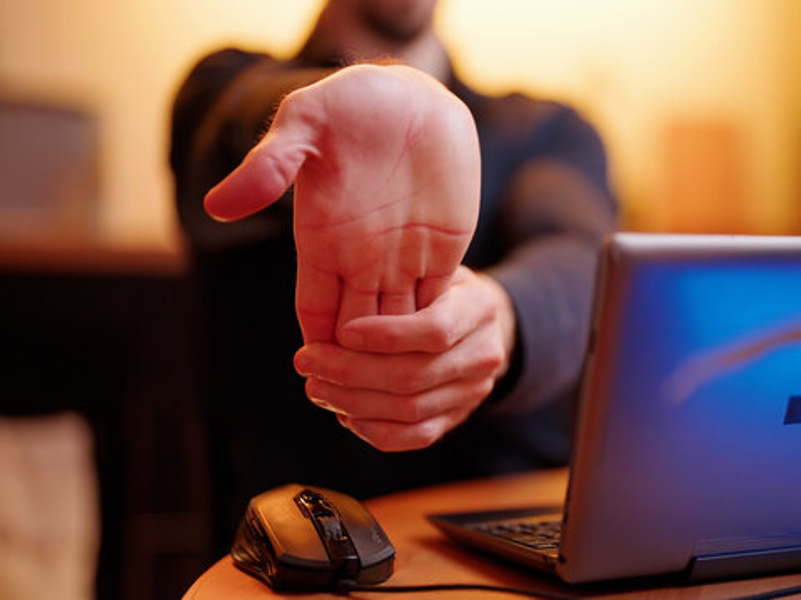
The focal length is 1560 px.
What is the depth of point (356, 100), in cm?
90.3
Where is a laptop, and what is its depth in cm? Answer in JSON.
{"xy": [740, 429], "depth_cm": 90.8}
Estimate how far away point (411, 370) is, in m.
1.006
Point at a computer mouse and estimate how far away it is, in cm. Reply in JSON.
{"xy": [311, 540], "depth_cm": 93.7}
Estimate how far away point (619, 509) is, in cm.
90.2
